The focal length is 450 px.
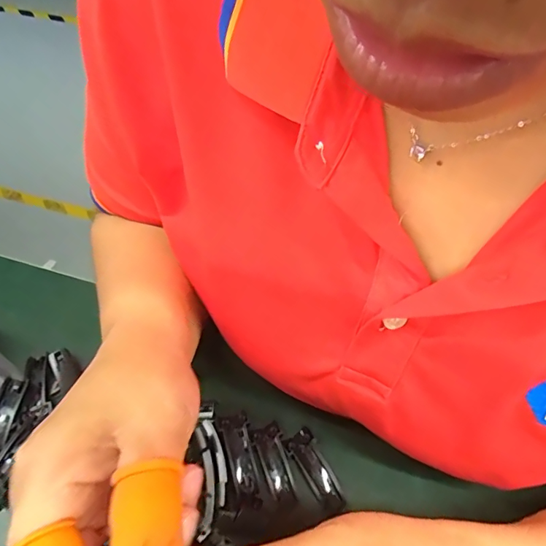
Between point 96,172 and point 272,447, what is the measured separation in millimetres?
232

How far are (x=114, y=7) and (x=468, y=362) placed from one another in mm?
233

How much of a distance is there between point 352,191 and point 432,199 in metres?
0.04

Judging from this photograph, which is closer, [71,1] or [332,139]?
[332,139]

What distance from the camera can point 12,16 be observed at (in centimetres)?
218.9

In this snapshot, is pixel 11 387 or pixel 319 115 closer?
pixel 319 115

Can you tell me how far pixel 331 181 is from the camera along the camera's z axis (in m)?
0.19

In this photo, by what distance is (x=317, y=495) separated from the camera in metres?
0.31

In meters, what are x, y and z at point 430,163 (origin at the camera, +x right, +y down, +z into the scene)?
(0.069, -0.048, 0.198)

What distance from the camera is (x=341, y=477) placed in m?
0.32

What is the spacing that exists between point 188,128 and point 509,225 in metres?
0.15

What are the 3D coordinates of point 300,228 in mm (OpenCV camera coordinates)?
(14, -22, 226)

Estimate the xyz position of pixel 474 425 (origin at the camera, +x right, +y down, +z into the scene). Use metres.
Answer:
(0.097, 0.074, 0.216)

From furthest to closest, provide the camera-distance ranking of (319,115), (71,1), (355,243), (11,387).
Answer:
1. (71,1)
2. (11,387)
3. (355,243)
4. (319,115)

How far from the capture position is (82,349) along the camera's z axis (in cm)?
37.9

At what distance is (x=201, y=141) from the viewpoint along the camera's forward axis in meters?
0.22

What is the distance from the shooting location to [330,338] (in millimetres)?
240

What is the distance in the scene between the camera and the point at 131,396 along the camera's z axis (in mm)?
174

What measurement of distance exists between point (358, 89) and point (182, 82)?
0.271ft

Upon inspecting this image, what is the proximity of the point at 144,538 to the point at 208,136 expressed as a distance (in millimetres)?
169

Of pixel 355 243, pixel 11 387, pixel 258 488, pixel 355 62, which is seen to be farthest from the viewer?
pixel 11 387

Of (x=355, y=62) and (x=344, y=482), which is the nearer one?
(x=355, y=62)

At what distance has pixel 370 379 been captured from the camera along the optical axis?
23.7 cm
